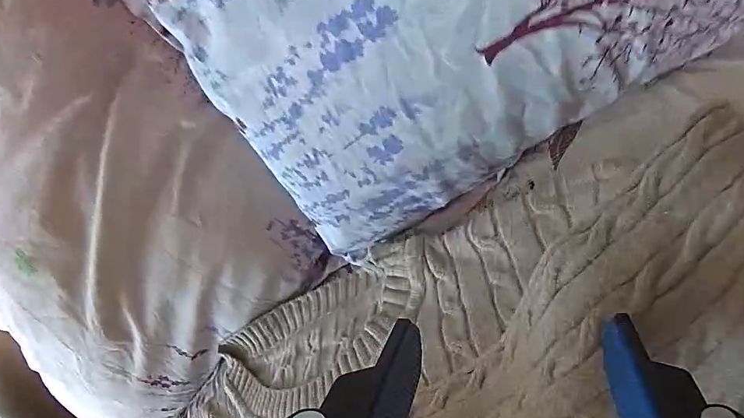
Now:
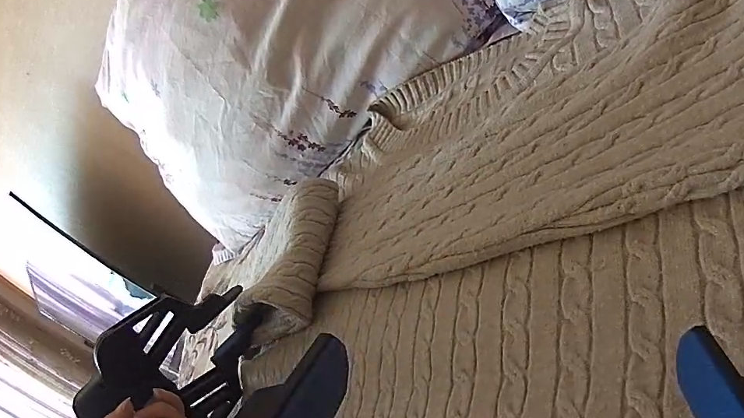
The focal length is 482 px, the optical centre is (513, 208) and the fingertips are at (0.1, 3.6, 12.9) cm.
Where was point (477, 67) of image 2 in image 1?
[317, 316]
